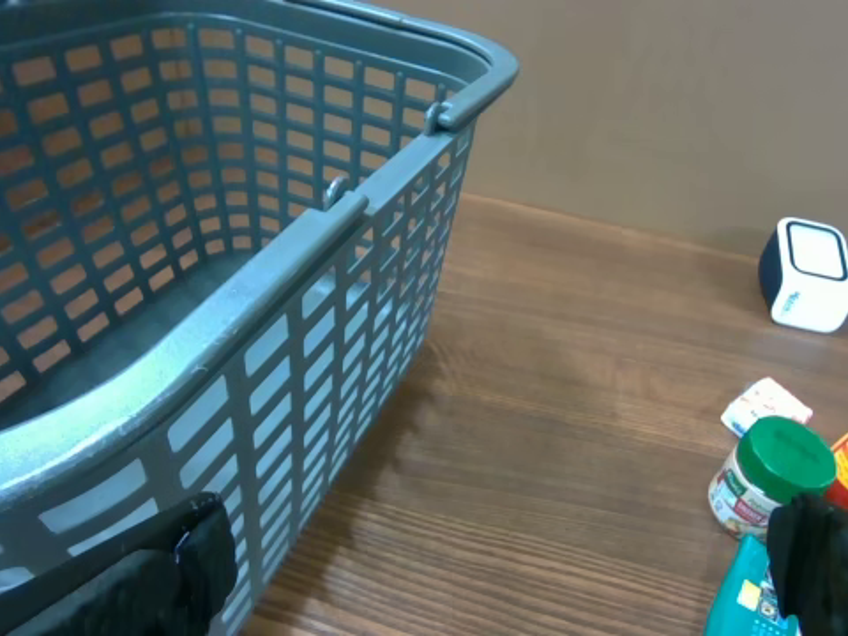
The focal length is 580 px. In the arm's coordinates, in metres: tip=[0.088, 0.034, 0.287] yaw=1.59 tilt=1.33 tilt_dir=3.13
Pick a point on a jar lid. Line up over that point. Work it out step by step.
Jar lid: pixel (785, 458)
Where the gripper would land: below the picture
Offset right in the picture ≈ 0.241 m
Offset up in the picture ≈ 0.205 m
Picture right, in the arm's axes = (cos(yaw), sin(yaw)) = (cos(1.59), sin(1.59)) = (-0.019, 1.000)
Picture up, in the arm's axes = (-sin(yaw), cos(yaw)) = (-1.000, -0.019)
Move = offset right · picture right + offset up · picture up = 0.241 · (-0.019, 1.000) + 0.205 · (-1.000, -0.019) = (-0.210, 0.237) m
Target = tip + move = (0.088, 0.034) + (-0.210, 0.237) = (-0.122, 0.271) m
Length of the move = √((-0.210)² + 0.237²) = 0.317 m
Lined up already (within 0.02 m)? 0.317 ≥ 0.02, so no
